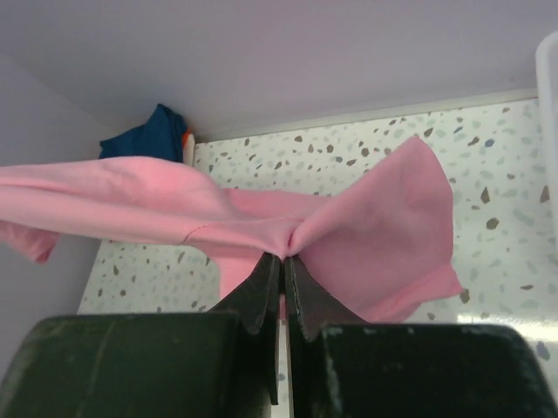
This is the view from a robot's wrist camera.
### Which of these is closer to the viewer: point column 171, row 273 or point column 105, row 252?
A) point column 105, row 252 B) point column 171, row 273
B

### Is point column 517, row 275 nearer to the camera than point column 266, row 122, or the other way round?
A) point column 266, row 122 B) point column 517, row 275
B

### Estimate, in the real 3D scene, the distance from point column 171, row 273 to point column 105, row 252.
A) 9.3 inches B) 16.1 inches
A

### Distance of point column 177, row 156 from the lens?
A) 15.5 inches B) 29.0 inches
B

### Depth reading at point column 287, row 190?
A) 26.3 inches B) 12.7 inches C) 2.9 inches D) 6.1 inches
A

